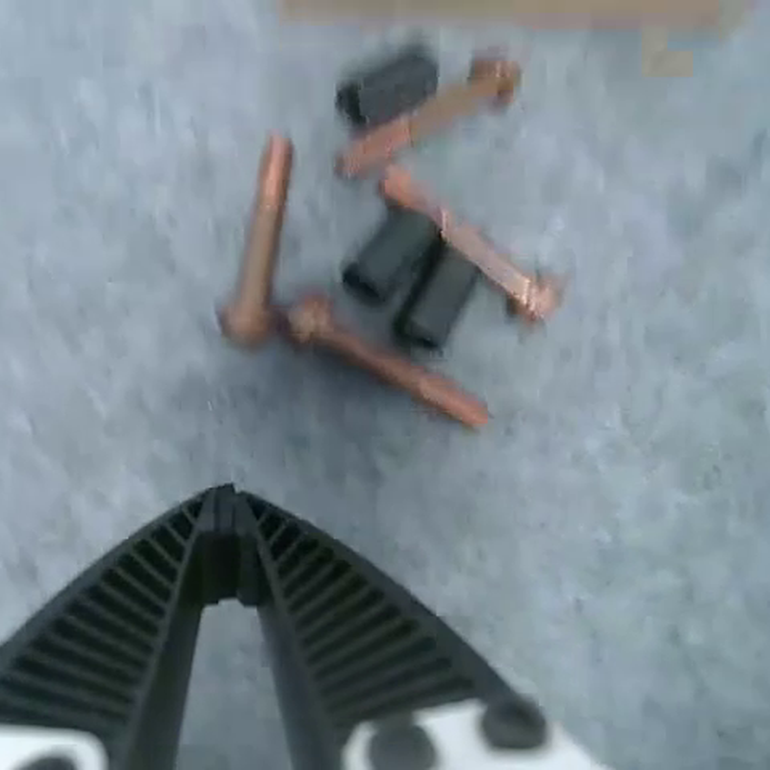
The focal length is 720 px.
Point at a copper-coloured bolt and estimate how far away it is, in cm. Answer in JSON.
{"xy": [494, 79], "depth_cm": 25.8}
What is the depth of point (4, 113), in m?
0.239
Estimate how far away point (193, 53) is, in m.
0.255
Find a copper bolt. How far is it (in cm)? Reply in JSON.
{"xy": [312, 324], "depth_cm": 22.6}
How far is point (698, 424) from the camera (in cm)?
26.0
